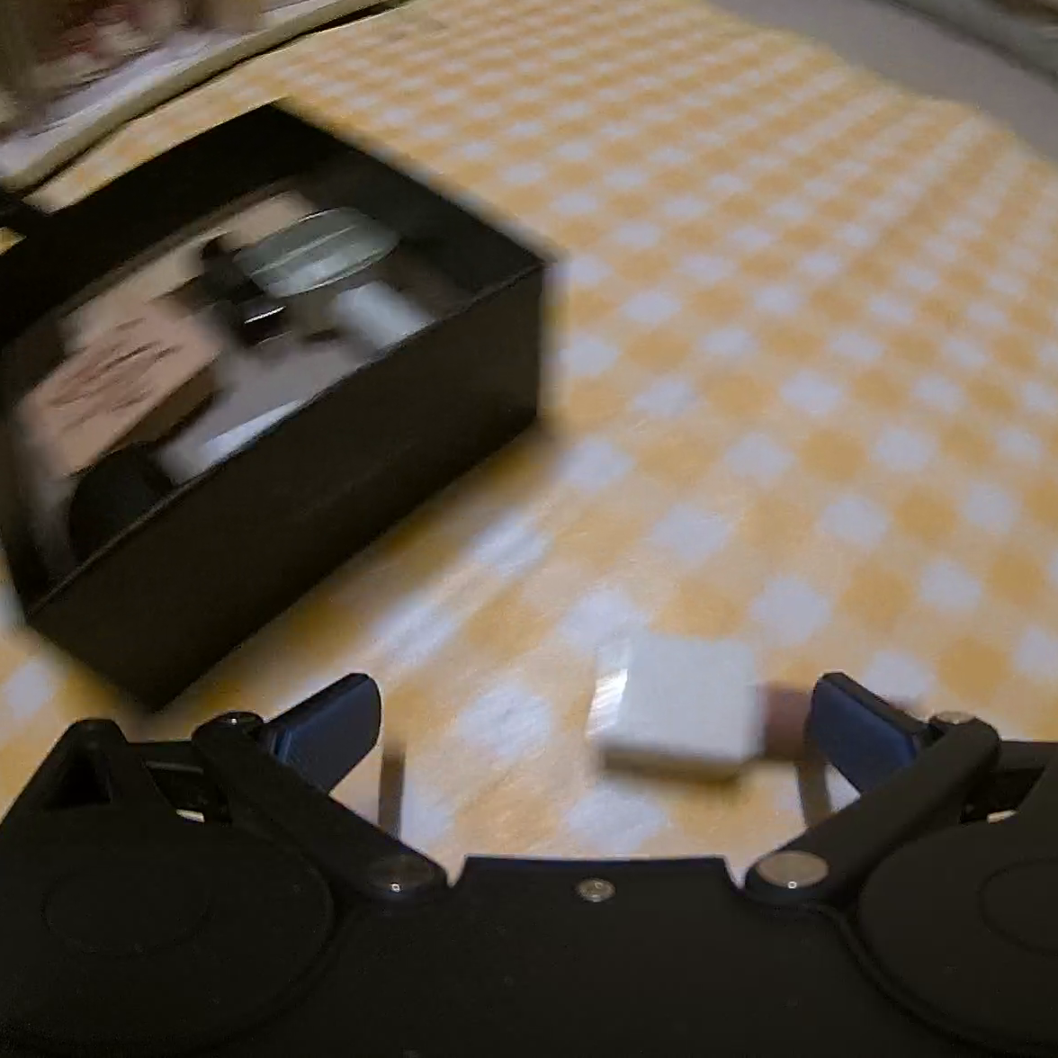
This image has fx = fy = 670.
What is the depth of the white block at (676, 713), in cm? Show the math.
Physical size ≈ 3.4 cm
Edge pixels: (671, 771), (684, 638)
Apparent size = sqrt((684 - 671)^2 + (771 - 638)^2) = 134 px
Distance from the camera = focal length * physical size / apparent size = 670 * 3.4 / 134 = 17.0 cm
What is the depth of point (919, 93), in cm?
43.2
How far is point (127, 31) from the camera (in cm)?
36.7
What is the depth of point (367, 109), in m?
0.36
